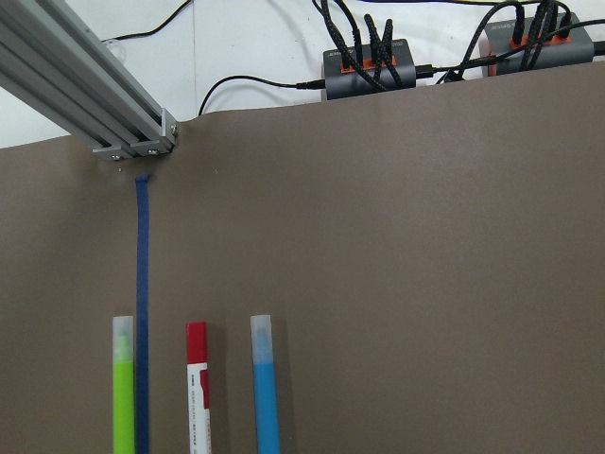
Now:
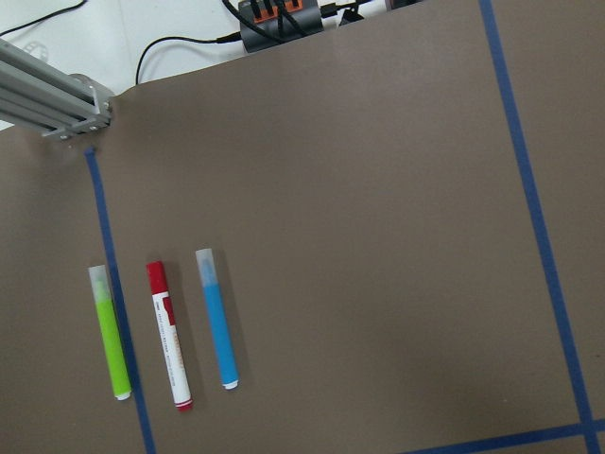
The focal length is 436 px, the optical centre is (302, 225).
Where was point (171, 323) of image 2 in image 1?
[205, 405]
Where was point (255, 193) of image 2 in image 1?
[334, 253]
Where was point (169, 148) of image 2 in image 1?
[237, 187]
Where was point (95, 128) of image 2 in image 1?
[154, 152]
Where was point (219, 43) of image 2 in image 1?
[298, 89]
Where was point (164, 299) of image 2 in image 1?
[202, 372]
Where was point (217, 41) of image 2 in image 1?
[297, 86]
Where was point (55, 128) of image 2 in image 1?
[109, 144]
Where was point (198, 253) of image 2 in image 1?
[253, 319]
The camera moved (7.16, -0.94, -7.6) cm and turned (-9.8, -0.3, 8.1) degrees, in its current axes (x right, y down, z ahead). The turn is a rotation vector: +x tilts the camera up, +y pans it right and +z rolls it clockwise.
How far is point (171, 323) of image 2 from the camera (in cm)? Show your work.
Same point in image 1: (205, 405)
Lens distortion: small
Without the rotation = (205, 405) rotated by (9.8, 0.3, -8.1) degrees = (232, 334)
Parallax in x = 232 - 171 = 61 px
Pixels from centre = 232 - 302 = -70 px
Depth = (focal length × move right - pixels from centre × move ahead) / parallax = (436 × 7.16 - (-70) × (-7.6)) / 61 = (3121.76 - 532) / 61 = 2589.76 / 61 = 42.5 cm
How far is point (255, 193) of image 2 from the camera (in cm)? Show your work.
Same point in image 1: (334, 253)
Lens distortion: small
Without the rotation = (334, 253) rotated by (9.8, 0.3, -8.1) degrees = (335, 173)
Parallax in x = 335 - 255 = 80 px
Pixels from centre = 335 - 302 = 33 px
Depth = (focal length × move right - pixels from centre × move ahead) / parallax = (436 × 7.16 - 33 × (-7.6)) / 80 = (3121.76 - (-250.8)) / 80 = 3372.56 / 80 = 42.2 cm
